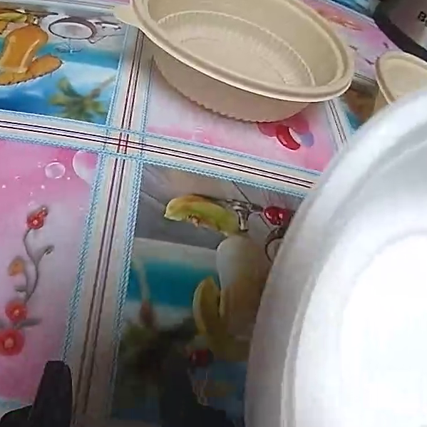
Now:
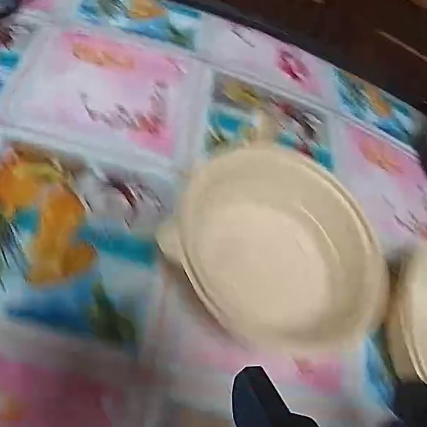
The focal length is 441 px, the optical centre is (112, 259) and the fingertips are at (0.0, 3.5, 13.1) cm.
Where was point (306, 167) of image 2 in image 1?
out of view
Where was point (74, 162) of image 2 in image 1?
[38, 9]
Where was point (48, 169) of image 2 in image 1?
[13, 14]
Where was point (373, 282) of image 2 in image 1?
[341, 60]
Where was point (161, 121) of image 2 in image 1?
out of view
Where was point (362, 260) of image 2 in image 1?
[326, 49]
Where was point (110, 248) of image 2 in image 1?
[73, 57]
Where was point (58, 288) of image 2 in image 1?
[24, 85]
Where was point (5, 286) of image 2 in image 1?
out of view
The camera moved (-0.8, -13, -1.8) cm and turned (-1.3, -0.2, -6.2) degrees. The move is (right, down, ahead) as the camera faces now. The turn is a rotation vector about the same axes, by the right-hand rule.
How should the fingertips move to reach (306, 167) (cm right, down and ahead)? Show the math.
In image 1: out of view, so can't triangulate
Estimated depth ≈ 27.9 cm
Right of the camera ≈ 13.4 cm
Down from the camera ≈ -6.4 cm
From the fingertips = (right, down, depth) - fingertips = (13.4, -6.4, 27.9) - (0.0, 3.5, 13.1) = (13.4, -9.9, 14.8) cm
Between the fingers? no
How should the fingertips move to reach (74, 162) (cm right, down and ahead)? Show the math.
In image 1: (38, 9)
Lens distortion: too large to triangulate
Estimated depth ≈ 30.0 cm
Right of the camera ≈ -2.7 cm
Down from the camera ≈ -6.8 cm
From the fingertips = (right, down, depth) - fingertips = (-2.7, -6.8, 30.0) - (0.0, 3.5, 13.1) = (-2.7, -10.3, 16.9) cm
Between the fingers? no
